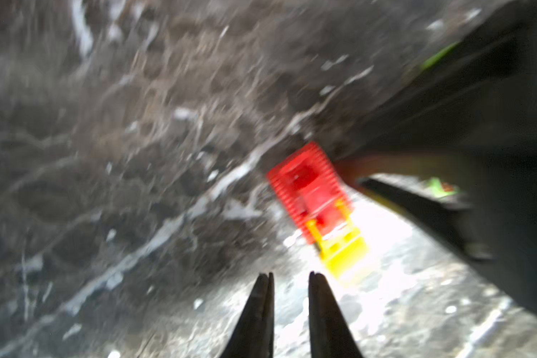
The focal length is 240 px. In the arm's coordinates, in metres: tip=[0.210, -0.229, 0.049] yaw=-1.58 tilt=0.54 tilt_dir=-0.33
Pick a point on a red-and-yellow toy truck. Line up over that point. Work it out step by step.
Red-and-yellow toy truck: at (316, 206)
Spot straight below the gripper: (278, 248)
Gap right in the picture ≈ 0.018 m
Gap up in the picture ≈ 0.023 m
Picture right, in the arm's axes = (cos(yaw), sin(yaw)) = (cos(-1.58), sin(-1.58)) = (-0.009, -1.000)
Picture up, in the arm's axes = (-sin(yaw), cos(yaw)) = (1.000, -0.009)
Move = gap right × picture right + gap up × picture up = 0.018 × (-0.009, -1.000) + 0.023 × (1.000, -0.009) = (0.023, -0.018) m
Goal = tip + move = (0.210, -0.229) + (0.023, -0.018) = (0.233, -0.247) m
Distance to move = √(0.023² + (-0.018)²) = 0.029 m
Lined up already (within 0.02 m)? 0.029 ≥ 0.02, so no
